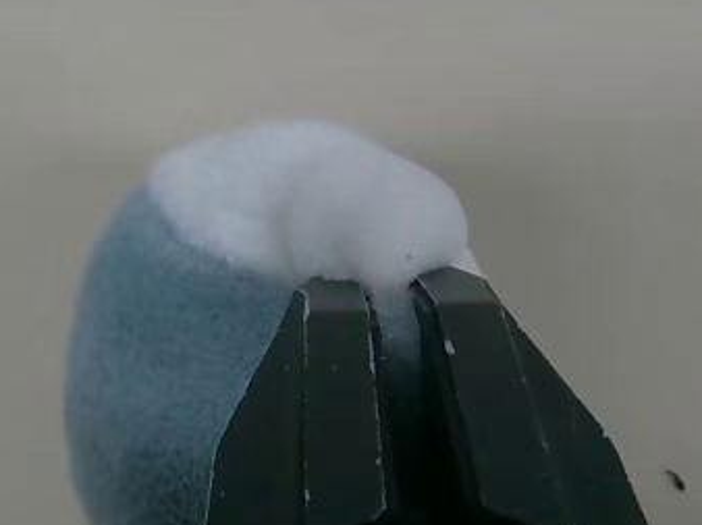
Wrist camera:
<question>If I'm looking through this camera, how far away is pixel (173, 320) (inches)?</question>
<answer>Looks like 3.9 in.</answer>
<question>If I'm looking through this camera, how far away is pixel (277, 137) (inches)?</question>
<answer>Looks like 4.1 in.</answer>
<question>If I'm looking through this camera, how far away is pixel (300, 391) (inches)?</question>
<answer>Looks like 2.8 in.</answer>
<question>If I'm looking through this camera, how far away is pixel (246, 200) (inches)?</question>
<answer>Looks like 4.0 in.</answer>
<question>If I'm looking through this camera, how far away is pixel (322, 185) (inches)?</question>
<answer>Looks like 3.9 in.</answer>
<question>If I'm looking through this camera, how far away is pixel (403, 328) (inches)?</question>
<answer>Looks like 3.4 in.</answer>
